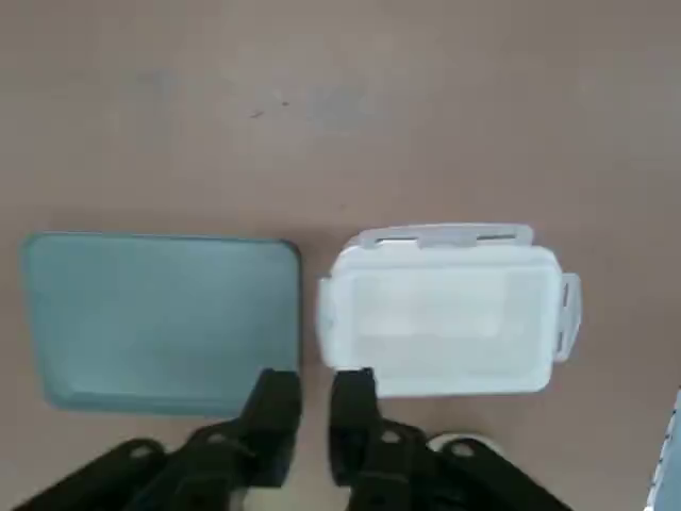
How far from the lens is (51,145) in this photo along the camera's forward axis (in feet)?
1.61

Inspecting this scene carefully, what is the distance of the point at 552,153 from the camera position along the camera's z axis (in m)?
0.48

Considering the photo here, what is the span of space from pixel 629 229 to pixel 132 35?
0.63 m

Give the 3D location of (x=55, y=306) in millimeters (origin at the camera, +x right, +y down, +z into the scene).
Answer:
(-376, 60, 532)

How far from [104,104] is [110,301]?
24.3 cm

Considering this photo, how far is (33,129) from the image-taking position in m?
0.49

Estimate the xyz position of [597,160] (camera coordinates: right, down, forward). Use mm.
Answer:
(300, -118, 482)

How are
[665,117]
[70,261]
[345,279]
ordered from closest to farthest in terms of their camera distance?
[345,279] < [665,117] < [70,261]

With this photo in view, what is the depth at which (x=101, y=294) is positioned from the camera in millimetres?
527

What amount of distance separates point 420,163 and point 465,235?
0.13 m

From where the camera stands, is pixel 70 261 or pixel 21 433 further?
pixel 21 433

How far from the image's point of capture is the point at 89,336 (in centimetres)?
54.0

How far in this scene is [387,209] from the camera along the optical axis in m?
0.50

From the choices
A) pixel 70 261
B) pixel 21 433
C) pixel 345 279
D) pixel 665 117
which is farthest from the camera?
pixel 21 433

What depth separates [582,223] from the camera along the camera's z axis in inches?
19.69

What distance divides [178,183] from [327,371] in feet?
1.00

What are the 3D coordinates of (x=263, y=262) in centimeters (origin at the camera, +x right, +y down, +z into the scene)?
(-10.0, 0.3, 51.4)

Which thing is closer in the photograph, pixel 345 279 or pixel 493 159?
pixel 345 279

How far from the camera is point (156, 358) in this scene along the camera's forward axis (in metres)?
0.55

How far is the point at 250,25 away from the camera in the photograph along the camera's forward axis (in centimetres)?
45.6

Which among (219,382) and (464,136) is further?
(219,382)

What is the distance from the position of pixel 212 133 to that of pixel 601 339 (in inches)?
21.97

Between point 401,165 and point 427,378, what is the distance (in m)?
0.24
